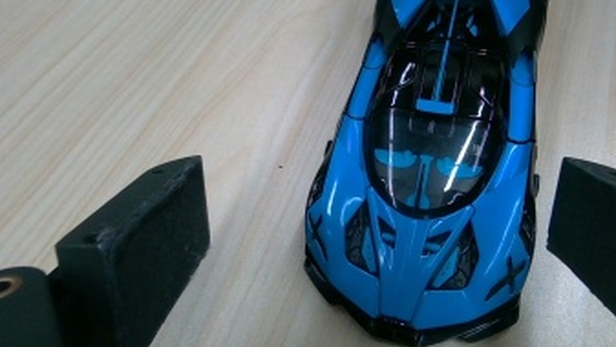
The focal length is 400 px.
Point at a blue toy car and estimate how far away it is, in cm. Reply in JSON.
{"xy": [419, 207], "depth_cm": 11.6}
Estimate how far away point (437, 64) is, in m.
0.136
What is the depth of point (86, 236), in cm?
6.1
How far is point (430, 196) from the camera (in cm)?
11.7
